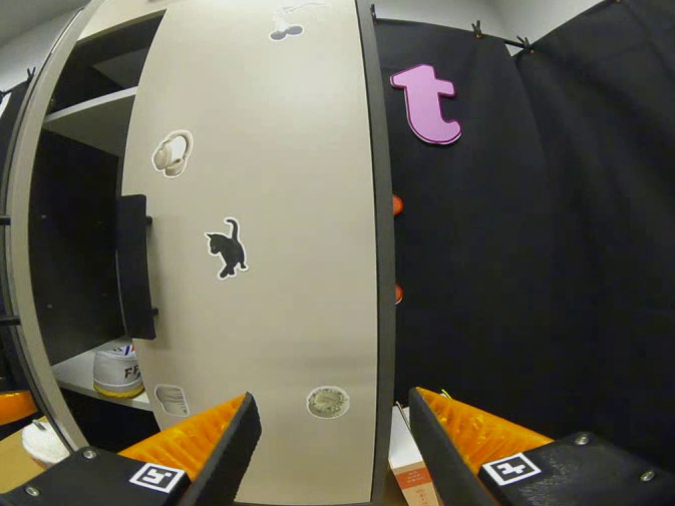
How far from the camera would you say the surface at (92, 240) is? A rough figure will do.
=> approximately 54 cm
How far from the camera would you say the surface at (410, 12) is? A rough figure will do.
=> approximately 85 cm
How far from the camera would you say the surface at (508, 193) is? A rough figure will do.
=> approximately 78 cm
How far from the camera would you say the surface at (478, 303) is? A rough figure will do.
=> approximately 78 cm
